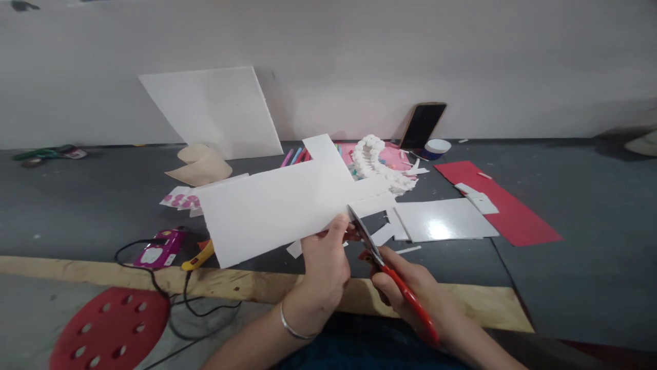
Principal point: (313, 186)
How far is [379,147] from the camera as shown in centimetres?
38.3

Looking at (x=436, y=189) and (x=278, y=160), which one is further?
(x=278, y=160)

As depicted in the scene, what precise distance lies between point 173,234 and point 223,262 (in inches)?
10.15

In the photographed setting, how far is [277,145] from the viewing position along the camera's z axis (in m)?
0.535

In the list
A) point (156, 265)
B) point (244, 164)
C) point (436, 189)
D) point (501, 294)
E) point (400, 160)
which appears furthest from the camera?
point (244, 164)

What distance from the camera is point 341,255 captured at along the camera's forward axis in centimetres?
20.2

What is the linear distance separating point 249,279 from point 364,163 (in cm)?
41.1

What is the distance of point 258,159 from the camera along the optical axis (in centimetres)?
61.8

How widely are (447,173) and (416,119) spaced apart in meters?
0.218

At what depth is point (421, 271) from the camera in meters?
0.207

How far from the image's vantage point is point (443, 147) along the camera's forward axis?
1.545ft

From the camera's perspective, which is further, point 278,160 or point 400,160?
point 278,160

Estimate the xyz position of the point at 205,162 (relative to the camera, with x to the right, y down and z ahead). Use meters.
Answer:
(-0.284, -0.085, 0.437)

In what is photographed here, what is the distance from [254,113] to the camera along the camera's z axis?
1.495 feet

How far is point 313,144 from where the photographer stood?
24.6 centimetres

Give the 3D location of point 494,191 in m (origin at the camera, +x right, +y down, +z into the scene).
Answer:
(0.461, 0.016, 0.421)

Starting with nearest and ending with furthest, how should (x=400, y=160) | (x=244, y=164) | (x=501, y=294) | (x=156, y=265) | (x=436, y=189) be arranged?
(x=501, y=294) → (x=156, y=265) → (x=436, y=189) → (x=400, y=160) → (x=244, y=164)

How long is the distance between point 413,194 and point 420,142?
24.3 cm

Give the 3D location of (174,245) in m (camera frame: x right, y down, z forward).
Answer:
(-0.312, 0.175, 0.375)

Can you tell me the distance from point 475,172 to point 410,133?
0.229 meters

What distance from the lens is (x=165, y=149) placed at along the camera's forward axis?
25.77 inches

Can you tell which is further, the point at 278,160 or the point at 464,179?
the point at 278,160

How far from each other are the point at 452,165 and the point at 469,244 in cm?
29.2
